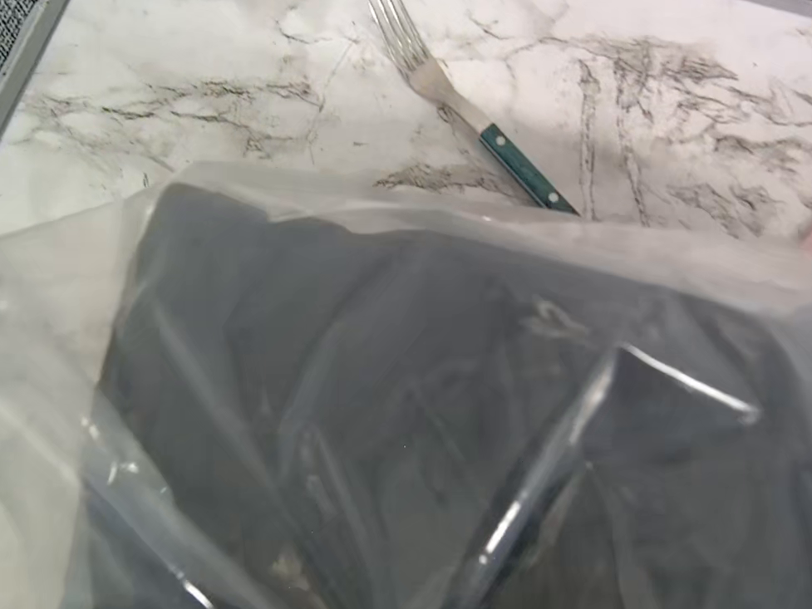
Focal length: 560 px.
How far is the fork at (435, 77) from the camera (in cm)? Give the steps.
Actual size ~ 16.8 cm
Edges: (372, 0), (539, 205)
Apparent size = sqrt((539 - 372)**2 + (205 - 0)**2) = 264 px
Depth = focal length * actual size / apparent size = 560 * 16.8 / 264 = 35.6 cm
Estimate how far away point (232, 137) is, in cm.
32.6
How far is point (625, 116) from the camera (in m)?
0.350
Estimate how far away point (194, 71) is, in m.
0.336
